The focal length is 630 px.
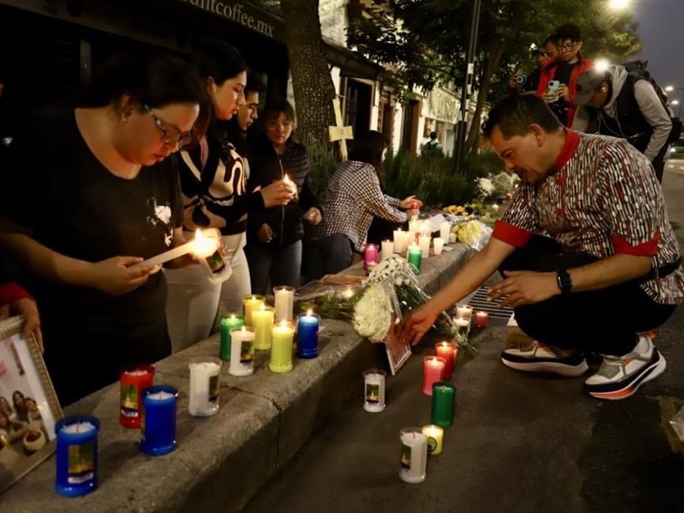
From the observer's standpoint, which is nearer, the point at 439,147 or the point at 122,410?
the point at 122,410

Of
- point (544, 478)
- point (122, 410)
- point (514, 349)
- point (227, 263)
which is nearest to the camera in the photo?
point (122, 410)

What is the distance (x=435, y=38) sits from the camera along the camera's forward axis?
44.4 feet

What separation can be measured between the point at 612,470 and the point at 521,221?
4.67 ft

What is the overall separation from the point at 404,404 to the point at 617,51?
108ft

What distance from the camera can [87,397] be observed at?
2.33 meters

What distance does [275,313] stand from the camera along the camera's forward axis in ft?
10.8

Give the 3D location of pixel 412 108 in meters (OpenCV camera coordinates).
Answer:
(2.66, -5.58, 24.01)

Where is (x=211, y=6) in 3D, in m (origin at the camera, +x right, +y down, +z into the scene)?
(-1.81, -3.46, 8.73)

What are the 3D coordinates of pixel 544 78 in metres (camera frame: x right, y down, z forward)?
(1.97, -1.73, 6.23)

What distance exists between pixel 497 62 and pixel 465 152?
9.65ft

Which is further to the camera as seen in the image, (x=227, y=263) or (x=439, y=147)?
(x=439, y=147)

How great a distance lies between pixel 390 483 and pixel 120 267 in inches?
52.3

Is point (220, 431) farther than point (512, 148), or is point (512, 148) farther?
point (512, 148)

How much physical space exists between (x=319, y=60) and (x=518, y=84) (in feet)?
8.85

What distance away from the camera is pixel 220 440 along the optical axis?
2.12 m

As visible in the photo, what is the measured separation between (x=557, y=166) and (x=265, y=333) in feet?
5.69

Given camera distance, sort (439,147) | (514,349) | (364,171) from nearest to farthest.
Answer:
(514,349), (364,171), (439,147)

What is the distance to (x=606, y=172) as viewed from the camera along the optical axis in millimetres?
3154

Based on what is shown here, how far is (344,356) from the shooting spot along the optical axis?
318 centimetres

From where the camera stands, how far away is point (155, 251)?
2634 mm

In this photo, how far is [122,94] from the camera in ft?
7.43

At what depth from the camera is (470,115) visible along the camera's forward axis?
2651 cm
